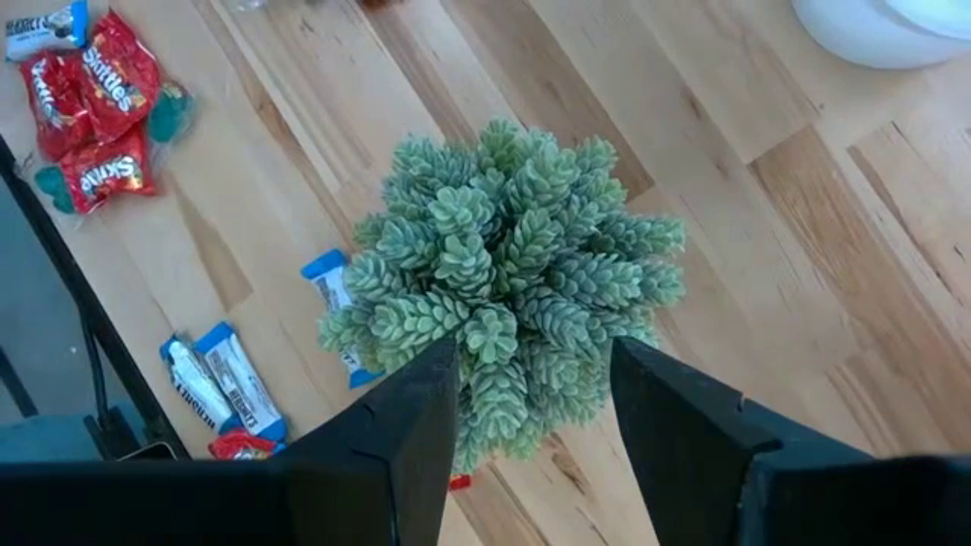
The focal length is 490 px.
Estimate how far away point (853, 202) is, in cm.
25.9
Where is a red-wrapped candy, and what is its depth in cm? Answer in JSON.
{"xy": [62, 119], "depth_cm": 37.0}
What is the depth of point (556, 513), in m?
0.315
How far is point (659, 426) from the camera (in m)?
0.082
